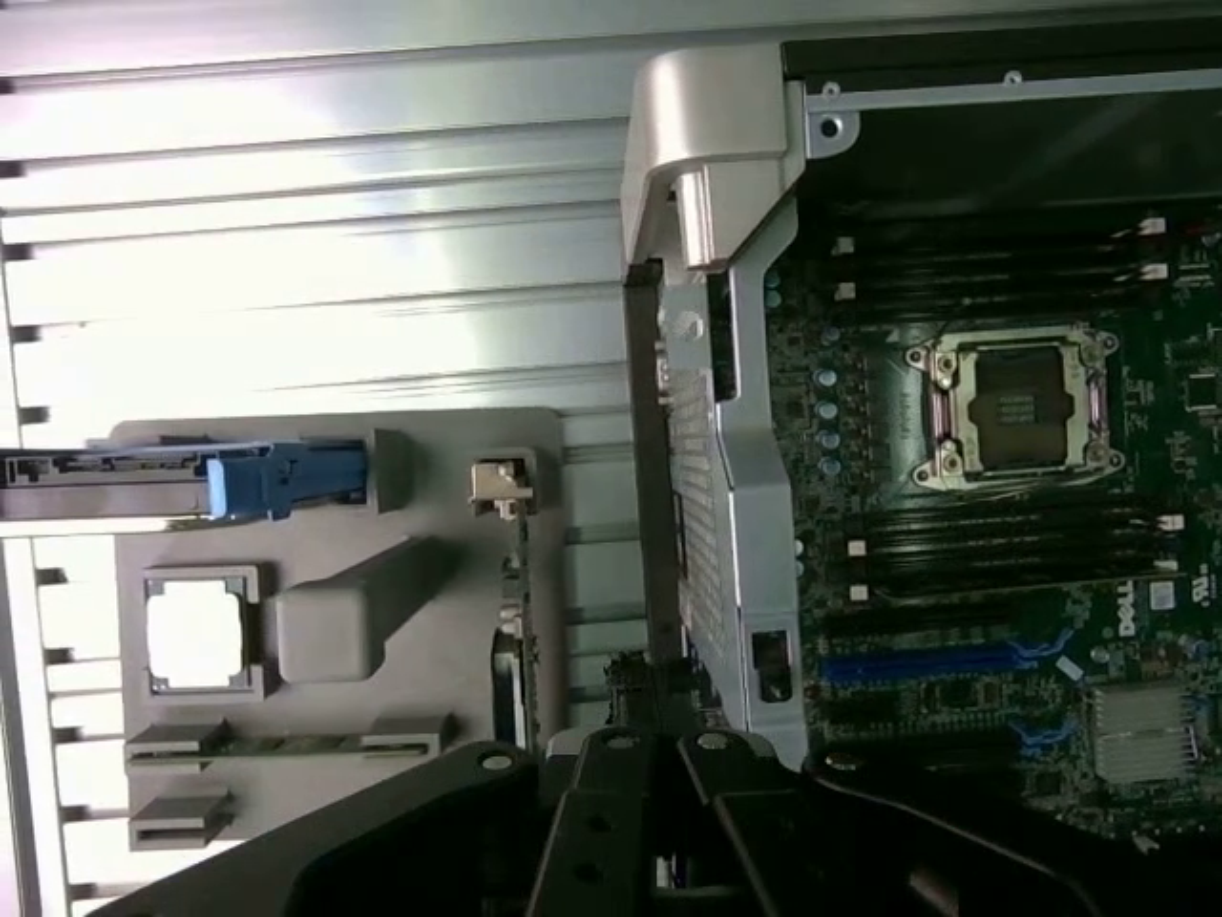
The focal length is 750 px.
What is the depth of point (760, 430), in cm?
21.7
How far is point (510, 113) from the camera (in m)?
0.364
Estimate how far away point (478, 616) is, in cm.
36.8
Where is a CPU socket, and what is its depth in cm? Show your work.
Pixel: (1016, 396)
Edges: (928, 413), (1105, 402)
Size in the image = √((1105 − 928)² + (413 − 402)²) = 177 px
True size ≈ 8.4 cm
Distance = focal length × true size ÷ size in the image = 750 × 8.4 ÷ 177 = 35.6 cm
